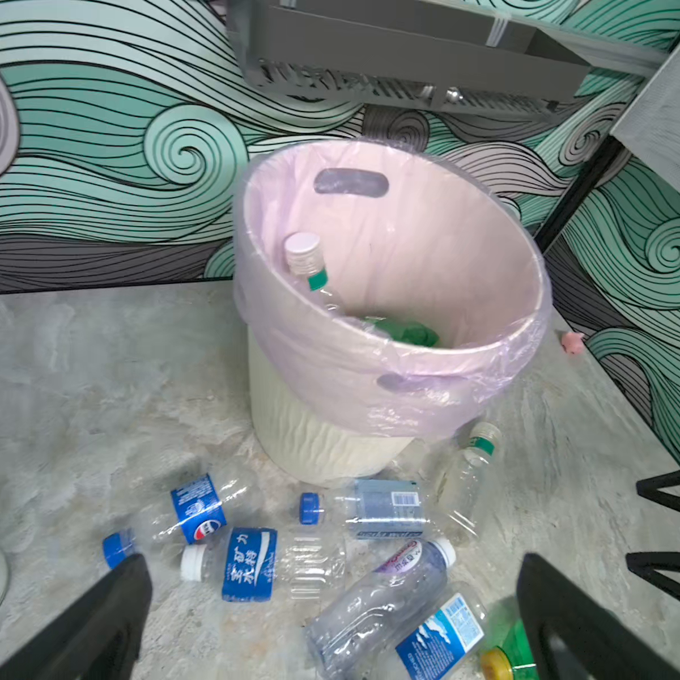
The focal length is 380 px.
Query: Someone faces the lens and wants the white-capped bottle near 260,562. Starting from the green bottle near 509,659, which way should they reach, their right or left?
Result: Right.
Query: Which side of the green bottle near 509,659 needs a block so the white-capped bottle near 260,562 can't slide sideways into it, left or right, from the camera's view?
Result: Left.
